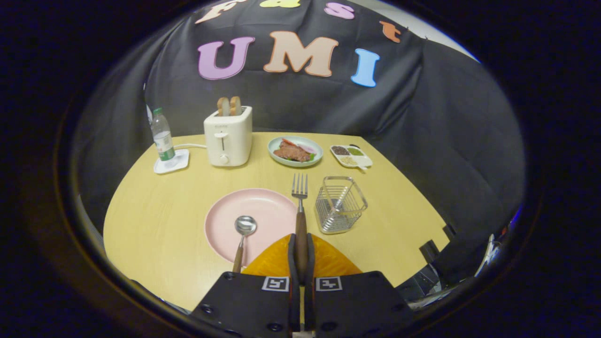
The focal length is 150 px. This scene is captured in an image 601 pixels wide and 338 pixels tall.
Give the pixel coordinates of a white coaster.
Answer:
(172, 161)

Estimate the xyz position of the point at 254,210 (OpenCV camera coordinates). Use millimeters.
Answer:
(-109, 87, 316)

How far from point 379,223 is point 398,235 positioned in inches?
2.73

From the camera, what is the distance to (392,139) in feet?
3.29

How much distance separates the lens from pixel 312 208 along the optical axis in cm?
36.7

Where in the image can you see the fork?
(299, 206)

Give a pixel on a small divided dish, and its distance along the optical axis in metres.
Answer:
(351,155), 0.615 metres

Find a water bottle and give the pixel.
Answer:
[162, 135]

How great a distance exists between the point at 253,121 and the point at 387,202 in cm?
73.0

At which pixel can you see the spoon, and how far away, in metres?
[246,225], 0.275 metres

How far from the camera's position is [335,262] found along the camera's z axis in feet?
0.28

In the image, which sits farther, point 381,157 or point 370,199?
point 381,157

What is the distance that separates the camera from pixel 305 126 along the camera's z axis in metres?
0.81

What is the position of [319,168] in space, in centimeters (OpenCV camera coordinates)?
(5.3, -2.5, 51.7)

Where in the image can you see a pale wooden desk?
(155, 220)

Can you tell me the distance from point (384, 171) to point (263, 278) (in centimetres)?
66.2

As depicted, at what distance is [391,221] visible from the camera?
36.4cm

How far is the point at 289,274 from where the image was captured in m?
0.07

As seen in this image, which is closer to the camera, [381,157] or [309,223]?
[309,223]

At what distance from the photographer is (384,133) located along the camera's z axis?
966mm

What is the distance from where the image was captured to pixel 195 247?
8.31 inches

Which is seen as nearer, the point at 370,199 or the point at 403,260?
the point at 403,260

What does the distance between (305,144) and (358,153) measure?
234 mm
